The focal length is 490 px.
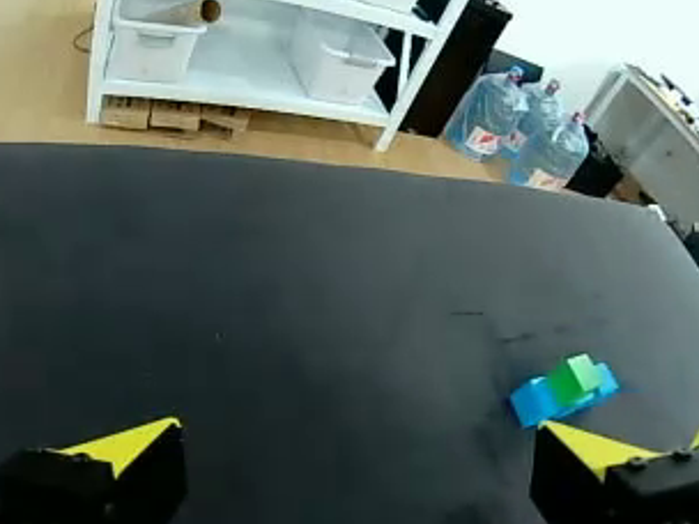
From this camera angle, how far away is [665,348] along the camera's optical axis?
52.6 centimetres

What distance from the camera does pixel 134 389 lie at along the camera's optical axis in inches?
10.37

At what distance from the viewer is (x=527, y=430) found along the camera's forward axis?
0.358m

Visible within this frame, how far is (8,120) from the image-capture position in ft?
4.143

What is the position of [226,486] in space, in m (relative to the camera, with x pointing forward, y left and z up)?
(0.249, 0.070, -0.128)

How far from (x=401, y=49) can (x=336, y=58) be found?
1.265ft

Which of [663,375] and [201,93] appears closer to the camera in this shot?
[663,375]

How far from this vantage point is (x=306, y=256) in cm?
39.0

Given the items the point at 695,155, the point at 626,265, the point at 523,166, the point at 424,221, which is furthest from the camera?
the point at 695,155

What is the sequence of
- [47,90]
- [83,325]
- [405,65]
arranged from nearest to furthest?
[83,325] → [47,90] → [405,65]

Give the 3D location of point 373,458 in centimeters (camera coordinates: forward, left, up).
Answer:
(29.6, -1.5, -12.8)

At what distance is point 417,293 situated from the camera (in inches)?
16.23

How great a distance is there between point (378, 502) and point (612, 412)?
274mm

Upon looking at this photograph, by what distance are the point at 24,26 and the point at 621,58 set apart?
10.370 ft

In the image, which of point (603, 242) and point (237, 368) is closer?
point (237, 368)

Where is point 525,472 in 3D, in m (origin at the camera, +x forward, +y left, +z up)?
(0.330, -0.134, -0.162)

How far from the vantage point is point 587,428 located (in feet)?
1.256

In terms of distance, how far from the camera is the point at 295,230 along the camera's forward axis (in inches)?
15.90

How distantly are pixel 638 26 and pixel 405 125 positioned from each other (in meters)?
1.627

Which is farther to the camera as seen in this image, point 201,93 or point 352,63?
point 352,63

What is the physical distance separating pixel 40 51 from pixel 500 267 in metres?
1.946

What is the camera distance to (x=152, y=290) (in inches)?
12.29

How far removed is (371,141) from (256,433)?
174.9 cm
